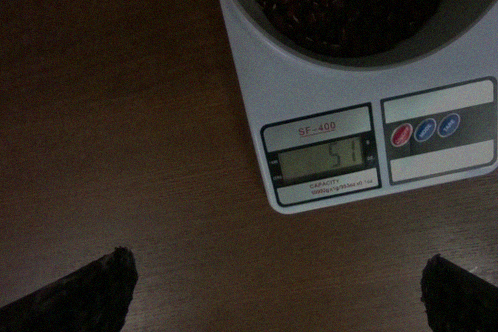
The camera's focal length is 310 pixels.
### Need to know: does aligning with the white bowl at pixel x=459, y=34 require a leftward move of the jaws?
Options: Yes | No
No

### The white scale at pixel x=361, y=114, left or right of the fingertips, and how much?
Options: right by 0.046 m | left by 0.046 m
right by 0.046 m

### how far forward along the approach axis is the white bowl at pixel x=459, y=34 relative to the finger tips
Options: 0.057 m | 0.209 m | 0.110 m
0.057 m

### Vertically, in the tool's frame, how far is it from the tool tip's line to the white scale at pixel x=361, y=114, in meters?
up by 0.017 m

